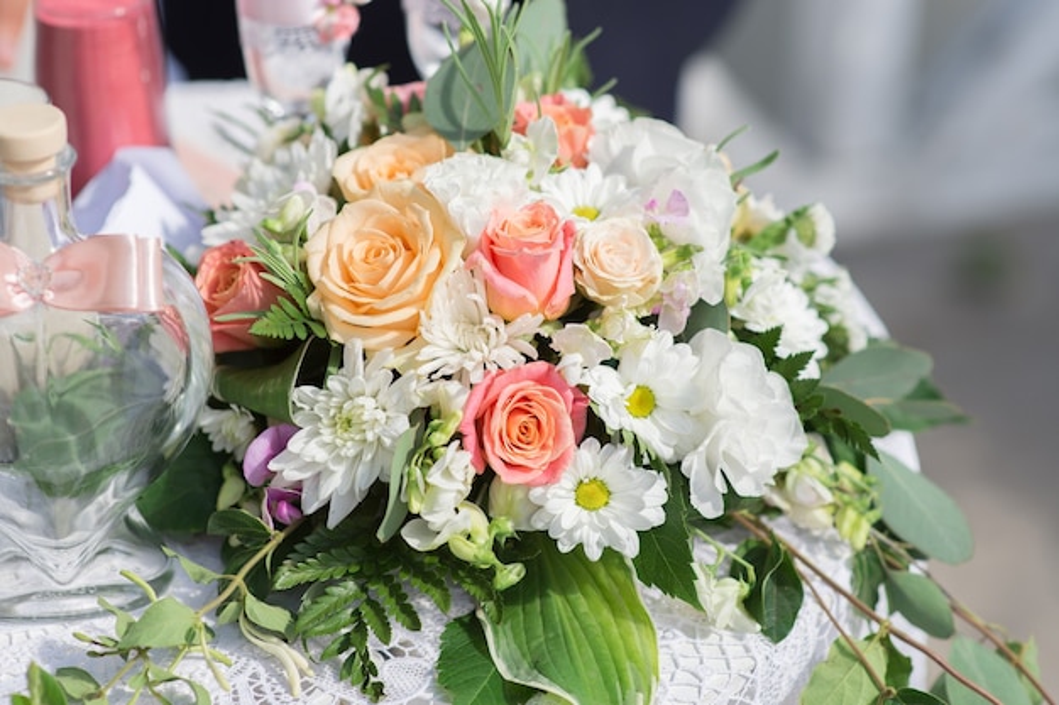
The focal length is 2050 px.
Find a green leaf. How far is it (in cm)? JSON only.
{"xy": [670, 548], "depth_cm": 90.1}
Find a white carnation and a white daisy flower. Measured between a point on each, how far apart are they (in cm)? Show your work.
White carnation: at (738, 423), depth ≈ 89.5 cm
White daisy flower: at (345, 433), depth ≈ 88.7 cm
Gap across the image ≈ 17.0 cm
Depth gap = 89.5 − 88.7 = 0.8 cm
Straight-line distance = √(gap across the image² + depth gap²) = √(17.0² + 0.8²) = 17.0 cm
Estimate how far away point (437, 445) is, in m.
0.881
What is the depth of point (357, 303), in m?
0.894
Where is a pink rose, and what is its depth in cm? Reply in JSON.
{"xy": [523, 423], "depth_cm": 88.4}
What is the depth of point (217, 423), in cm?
95.9
